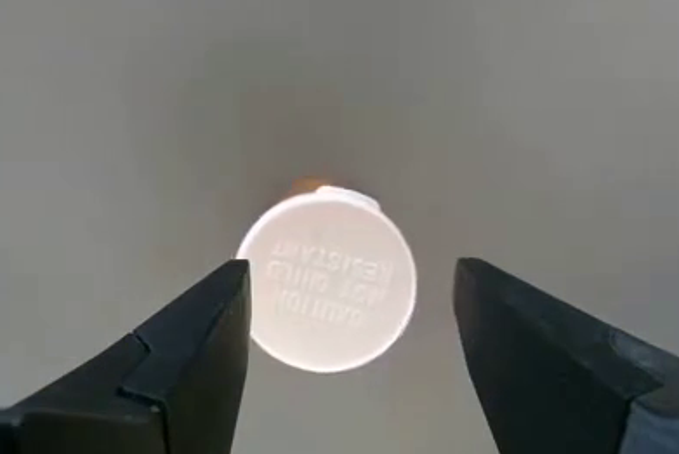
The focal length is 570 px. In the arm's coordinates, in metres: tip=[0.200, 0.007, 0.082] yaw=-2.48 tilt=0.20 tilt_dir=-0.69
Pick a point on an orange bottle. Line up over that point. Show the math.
Orange bottle: pixel (329, 282)
Spot straight below the gripper: (363, 254)
Error right in the image ~ -0.009 m
Error up in the image ~ -0.007 m
Image right, in the arm's axes = (cos(yaw), sin(yaw)) = (cos(-2.48), sin(-2.48)) = (-0.789, -0.614)
Image up, in the arm's axes = (-sin(yaw), cos(yaw)) = (0.614, -0.789)
Move = error right * image right + error up * image up = -0.009 * (-0.789, -0.614) + (-0.007) * (0.614, -0.789) = (0.003, 0.011) m
Goal = tip + move = (0.200, 0.007) + (0.003, 0.011) = (0.203, 0.018) m
Length of the move = sqrt(0.003**2 + 0.011**2) = 0.011 m
Lined up to begin with (within 0.02 m)? 0.011 < 0.02, so yes
